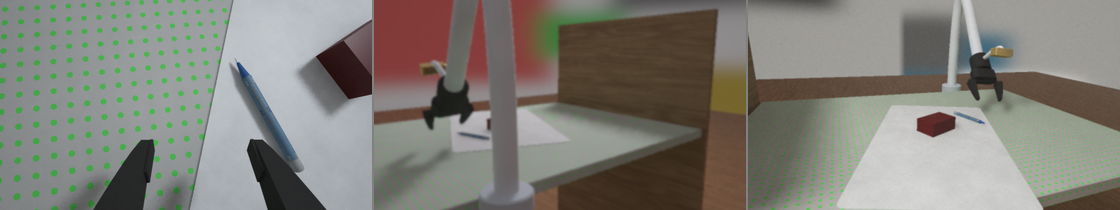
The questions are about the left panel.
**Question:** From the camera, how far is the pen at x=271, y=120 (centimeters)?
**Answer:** About 18.6 centimeters.

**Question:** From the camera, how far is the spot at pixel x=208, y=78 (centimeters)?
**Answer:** About 20.1 centimeters.

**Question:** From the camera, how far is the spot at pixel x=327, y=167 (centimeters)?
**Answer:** About 19.3 centimeters.

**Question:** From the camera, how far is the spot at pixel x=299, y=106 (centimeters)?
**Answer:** About 20.2 centimeters.

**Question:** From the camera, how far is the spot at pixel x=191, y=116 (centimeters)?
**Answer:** About 19.2 centimeters.

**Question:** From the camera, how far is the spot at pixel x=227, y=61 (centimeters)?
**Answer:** About 20.4 centimeters.

